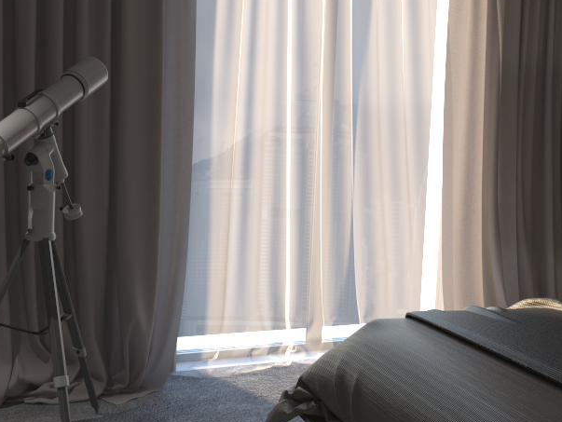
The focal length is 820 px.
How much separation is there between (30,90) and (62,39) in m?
0.26

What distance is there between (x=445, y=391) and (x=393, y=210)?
246cm

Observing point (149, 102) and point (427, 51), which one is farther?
point (427, 51)

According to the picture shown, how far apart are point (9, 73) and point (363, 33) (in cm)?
175

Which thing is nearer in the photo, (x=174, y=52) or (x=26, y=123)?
(x=26, y=123)

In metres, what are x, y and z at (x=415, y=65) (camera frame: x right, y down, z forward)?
(0.72, -0.78, 4.36)

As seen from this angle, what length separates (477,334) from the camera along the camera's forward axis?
225cm

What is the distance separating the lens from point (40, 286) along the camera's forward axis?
3.54m

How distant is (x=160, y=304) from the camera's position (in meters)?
3.74

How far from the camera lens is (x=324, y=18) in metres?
4.14

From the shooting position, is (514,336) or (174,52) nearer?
(514,336)

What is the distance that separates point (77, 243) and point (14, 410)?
707 mm

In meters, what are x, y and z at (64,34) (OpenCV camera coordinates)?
(-0.92, -0.76, 3.55)

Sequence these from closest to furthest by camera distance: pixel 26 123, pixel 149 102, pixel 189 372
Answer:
pixel 26 123, pixel 149 102, pixel 189 372

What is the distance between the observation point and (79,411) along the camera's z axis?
3374 millimetres

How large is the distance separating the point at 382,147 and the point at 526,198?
0.96m

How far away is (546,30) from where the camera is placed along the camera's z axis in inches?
185

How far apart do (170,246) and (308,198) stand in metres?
0.77

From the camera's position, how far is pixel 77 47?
3.49m

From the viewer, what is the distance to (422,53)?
14.2ft

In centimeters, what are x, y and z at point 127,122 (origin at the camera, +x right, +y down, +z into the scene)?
(-66, -38, 357)

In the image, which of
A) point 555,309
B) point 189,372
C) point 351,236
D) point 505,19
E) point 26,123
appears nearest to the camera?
point 555,309

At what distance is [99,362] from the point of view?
11.5ft
